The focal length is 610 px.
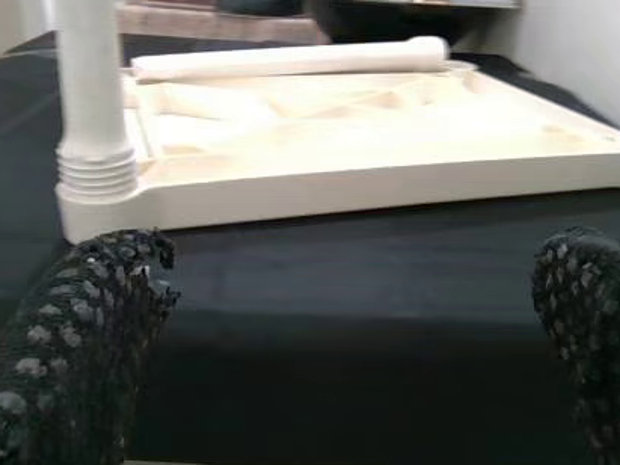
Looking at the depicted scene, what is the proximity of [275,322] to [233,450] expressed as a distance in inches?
3.38

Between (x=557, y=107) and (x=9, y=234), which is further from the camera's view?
(x=557, y=107)

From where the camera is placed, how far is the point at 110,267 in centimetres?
8.3

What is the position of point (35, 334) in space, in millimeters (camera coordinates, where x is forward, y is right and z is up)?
(67, -30, -11)

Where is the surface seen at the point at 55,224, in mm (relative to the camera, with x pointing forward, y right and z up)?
(431, -181, 6)

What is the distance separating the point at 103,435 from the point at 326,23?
1.115 m

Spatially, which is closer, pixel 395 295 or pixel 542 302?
pixel 542 302

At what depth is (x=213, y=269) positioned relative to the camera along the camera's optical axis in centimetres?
39.2

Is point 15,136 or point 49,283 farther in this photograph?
point 15,136

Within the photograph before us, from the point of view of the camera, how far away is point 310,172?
0.458 metres

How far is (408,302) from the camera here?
374 millimetres

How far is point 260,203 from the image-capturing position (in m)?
0.450

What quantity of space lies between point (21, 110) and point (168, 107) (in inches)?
6.69

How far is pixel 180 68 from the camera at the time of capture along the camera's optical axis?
66.7 centimetres

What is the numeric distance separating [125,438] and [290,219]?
15.13 inches

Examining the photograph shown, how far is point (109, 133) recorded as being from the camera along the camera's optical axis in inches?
14.97

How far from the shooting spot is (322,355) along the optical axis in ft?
1.167
